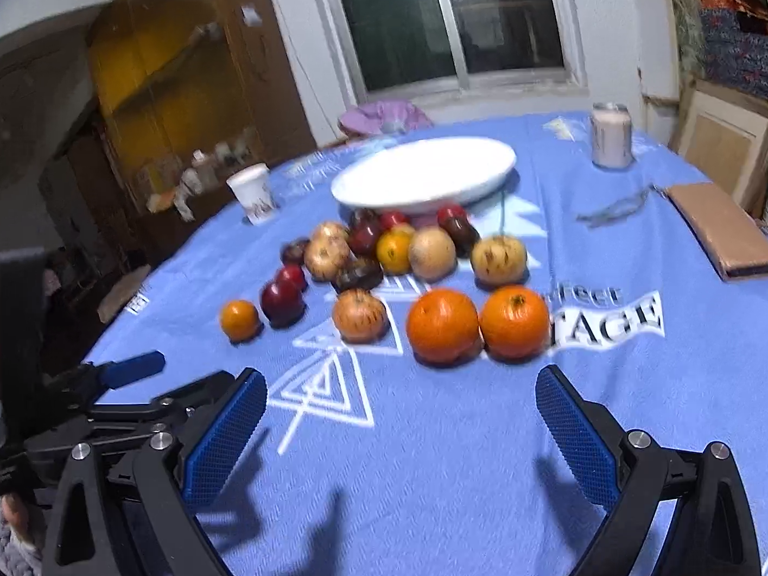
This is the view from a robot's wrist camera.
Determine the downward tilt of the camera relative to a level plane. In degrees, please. Approx. 35°
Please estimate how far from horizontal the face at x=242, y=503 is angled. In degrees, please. Approx. 0°
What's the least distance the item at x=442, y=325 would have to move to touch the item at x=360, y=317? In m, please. Approx. 0.032 m
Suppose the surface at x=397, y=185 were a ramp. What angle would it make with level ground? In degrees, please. Approx. 3°
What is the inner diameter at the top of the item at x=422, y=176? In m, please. Approx. 0.246 m
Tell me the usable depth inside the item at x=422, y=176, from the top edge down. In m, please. Approx. 0.031 m
